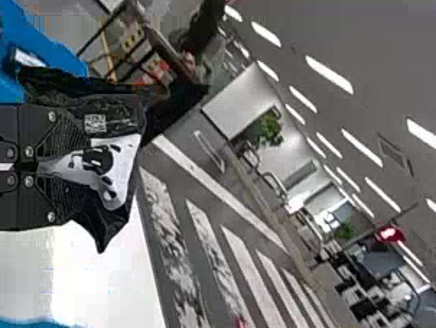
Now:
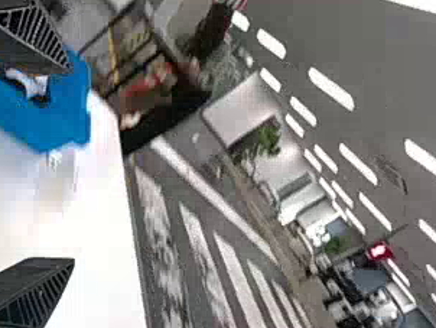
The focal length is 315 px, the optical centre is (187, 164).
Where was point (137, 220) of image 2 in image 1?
[145, 217]
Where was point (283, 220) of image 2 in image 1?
[290, 209]
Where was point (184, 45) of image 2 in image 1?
[177, 42]
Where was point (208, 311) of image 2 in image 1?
[221, 302]
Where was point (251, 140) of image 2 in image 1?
[253, 132]
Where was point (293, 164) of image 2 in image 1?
[297, 152]
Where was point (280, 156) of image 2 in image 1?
[284, 146]
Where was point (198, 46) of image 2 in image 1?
[192, 42]
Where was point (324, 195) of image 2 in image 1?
[330, 182]
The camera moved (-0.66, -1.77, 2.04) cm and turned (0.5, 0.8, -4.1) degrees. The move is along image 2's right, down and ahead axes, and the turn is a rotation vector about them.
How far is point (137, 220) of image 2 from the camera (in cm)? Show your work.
Match in image 1: (145, 217)
Lens distortion: small
Corrected for the turn = (145, 217) rotated by (-0.5, -0.8, 4.1) degrees = (137, 217)
Shift in y = 217 − 220 = -3 px, too small to triangulate
Depth ≈ 236.9 cm
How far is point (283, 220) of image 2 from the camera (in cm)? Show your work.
Match in image 1: (290, 209)
Lens distortion: small
Corrected for the turn = (290, 209) rotated by (-0.5, -0.8, 4.1) degrees = (282, 219)
Shift in x = 282 − 283 = -1 px, too small to triangulate
Depth ≈ 646.4 cm
